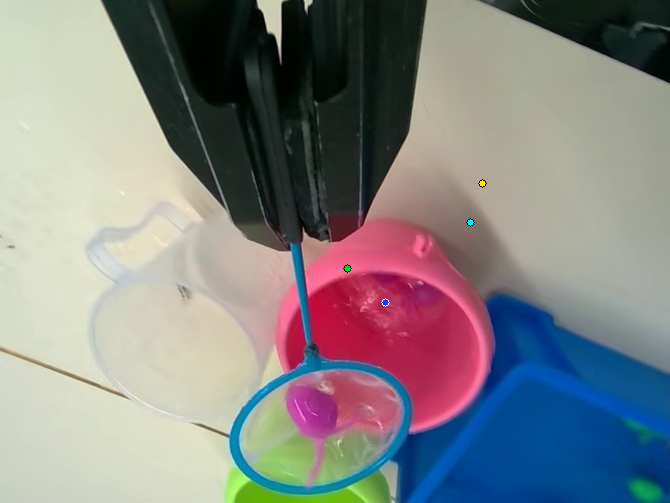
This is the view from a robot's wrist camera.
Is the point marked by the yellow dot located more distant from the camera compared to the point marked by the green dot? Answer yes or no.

yes

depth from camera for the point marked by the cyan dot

From where the picture was taken, the point marked by the cyan dot is about 26.3 centimeters away.

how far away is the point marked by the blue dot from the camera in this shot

The point marked by the blue dot has a depth from the camera of 26.1 centimeters.

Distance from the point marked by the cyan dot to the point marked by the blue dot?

The straight-line distance between the point marked by the blue dot and the point marked by the cyan dot is 7.5 centimeters.

